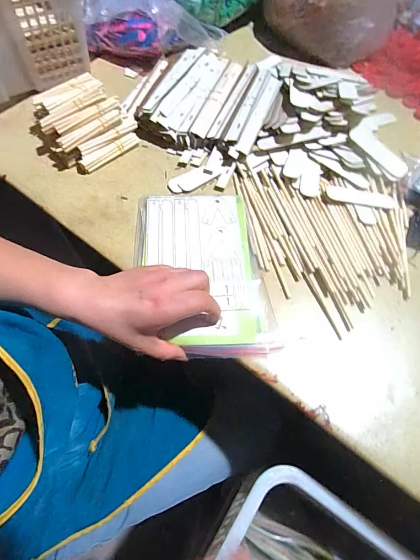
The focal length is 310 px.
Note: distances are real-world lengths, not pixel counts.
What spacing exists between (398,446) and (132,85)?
70.5cm

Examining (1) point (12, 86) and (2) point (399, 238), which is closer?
(2) point (399, 238)

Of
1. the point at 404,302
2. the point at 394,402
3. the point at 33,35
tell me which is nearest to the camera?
the point at 394,402

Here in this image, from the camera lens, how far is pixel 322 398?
0.34 m

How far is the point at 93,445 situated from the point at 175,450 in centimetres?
13.6

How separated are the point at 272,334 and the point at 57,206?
13.87 inches

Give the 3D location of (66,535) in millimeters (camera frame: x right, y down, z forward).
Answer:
(-182, 324, 394)

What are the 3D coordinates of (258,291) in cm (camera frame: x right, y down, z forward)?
(6.2, 1.5, 39.7)

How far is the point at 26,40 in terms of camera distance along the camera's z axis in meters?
0.49

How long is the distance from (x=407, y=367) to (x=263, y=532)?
31.9 cm

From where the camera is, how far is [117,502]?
435mm

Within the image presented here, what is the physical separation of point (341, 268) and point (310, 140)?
0.23 meters

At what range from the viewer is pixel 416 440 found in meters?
0.33

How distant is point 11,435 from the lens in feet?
0.80

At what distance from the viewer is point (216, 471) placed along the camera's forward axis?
0.50 metres

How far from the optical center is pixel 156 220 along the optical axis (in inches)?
17.45

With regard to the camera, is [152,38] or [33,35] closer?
[33,35]

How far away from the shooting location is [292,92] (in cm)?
51.5

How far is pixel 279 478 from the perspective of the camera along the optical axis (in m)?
0.39

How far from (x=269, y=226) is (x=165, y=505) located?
452mm

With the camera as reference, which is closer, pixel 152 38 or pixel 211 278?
pixel 211 278

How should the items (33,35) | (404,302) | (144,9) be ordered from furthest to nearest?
(144,9)
(33,35)
(404,302)

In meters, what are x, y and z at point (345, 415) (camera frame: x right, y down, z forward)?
(0.146, 0.146, 0.336)
